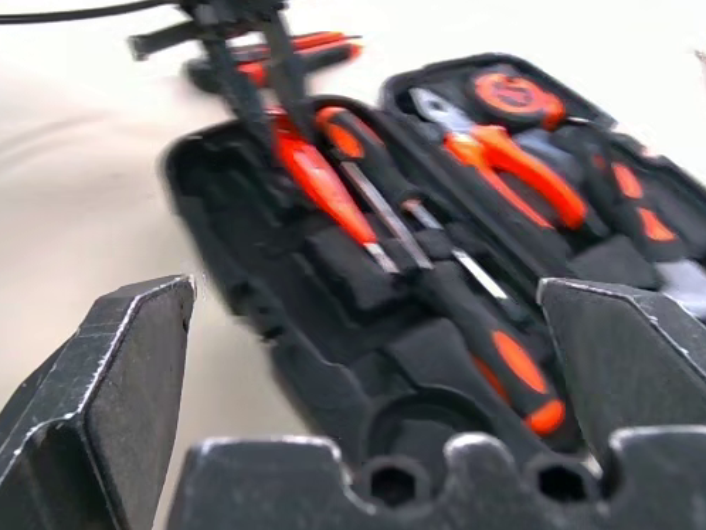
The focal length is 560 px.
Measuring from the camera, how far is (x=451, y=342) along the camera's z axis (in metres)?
0.25

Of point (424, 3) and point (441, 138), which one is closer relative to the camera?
point (441, 138)

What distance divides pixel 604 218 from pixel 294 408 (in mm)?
212

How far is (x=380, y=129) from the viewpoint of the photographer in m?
0.34

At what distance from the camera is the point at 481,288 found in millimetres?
284

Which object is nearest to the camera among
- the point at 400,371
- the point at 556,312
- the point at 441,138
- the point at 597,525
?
the point at 597,525

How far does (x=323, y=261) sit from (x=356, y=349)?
5.0 centimetres

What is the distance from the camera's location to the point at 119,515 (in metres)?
0.06

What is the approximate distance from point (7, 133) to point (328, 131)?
187 mm

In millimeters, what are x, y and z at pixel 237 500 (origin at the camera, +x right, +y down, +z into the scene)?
(-10, 20, 46)

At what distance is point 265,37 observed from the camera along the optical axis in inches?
11.60

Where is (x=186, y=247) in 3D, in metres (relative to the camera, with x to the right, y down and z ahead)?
(-0.086, -0.009, 0.287)

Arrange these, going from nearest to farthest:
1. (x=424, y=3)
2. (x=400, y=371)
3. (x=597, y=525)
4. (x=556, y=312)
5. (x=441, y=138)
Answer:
(x=597, y=525)
(x=556, y=312)
(x=400, y=371)
(x=441, y=138)
(x=424, y=3)

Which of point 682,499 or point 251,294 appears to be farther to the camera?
point 251,294

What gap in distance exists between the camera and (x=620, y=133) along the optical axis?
0.37 meters

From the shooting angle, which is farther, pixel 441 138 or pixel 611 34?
pixel 611 34

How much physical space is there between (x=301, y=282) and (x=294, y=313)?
0.075 ft

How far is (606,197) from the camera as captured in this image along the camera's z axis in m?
0.33

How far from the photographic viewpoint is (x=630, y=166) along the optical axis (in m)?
0.35

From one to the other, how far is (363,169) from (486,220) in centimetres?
7.4

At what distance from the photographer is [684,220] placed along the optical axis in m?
0.34

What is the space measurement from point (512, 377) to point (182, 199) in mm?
180

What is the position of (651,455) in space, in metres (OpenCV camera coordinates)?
(0.027, 0.017, 0.051)
